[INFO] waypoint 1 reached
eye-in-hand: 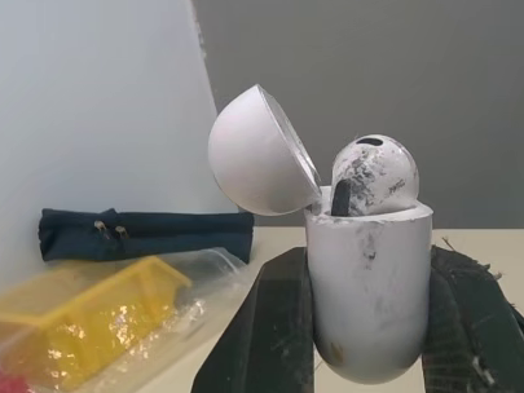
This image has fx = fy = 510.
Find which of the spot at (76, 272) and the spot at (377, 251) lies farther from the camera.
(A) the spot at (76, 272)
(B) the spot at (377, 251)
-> (A)
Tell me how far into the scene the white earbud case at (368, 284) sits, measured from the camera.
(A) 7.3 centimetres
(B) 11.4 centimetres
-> (A)
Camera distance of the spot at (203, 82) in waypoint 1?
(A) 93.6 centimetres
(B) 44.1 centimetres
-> (A)
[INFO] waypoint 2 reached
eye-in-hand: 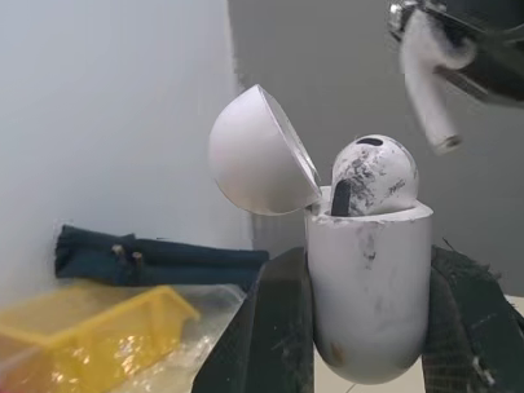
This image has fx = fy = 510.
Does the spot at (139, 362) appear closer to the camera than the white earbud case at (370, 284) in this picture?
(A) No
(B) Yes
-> (A)
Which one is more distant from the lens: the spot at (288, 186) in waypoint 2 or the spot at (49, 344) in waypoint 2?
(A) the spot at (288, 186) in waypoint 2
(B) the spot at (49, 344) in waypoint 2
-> (B)
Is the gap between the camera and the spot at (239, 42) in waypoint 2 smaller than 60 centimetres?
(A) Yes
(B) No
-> (B)
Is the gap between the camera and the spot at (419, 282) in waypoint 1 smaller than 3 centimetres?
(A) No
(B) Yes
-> (A)
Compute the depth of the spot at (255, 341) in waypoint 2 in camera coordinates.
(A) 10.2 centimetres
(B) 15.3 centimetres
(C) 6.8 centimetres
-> (C)
